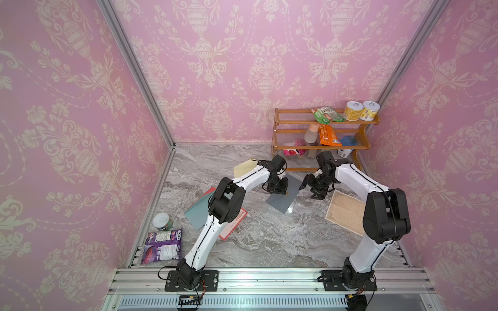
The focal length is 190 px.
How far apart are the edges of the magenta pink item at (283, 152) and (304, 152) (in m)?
0.12
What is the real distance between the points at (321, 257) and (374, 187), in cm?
43.6
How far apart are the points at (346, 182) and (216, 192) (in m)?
0.43
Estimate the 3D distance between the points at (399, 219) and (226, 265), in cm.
63.5
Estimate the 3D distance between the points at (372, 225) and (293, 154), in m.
0.64
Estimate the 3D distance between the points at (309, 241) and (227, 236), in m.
0.36
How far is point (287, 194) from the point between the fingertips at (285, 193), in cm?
1.2
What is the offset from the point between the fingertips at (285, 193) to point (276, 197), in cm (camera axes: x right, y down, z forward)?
-5.0, 1.8, -1.1
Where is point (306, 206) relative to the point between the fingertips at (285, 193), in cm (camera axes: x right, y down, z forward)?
10.1, 5.7, -3.7
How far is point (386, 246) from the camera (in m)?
0.54
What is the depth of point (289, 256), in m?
0.81
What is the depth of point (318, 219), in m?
0.92
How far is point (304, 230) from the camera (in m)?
0.88
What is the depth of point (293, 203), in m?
0.97
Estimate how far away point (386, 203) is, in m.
0.53
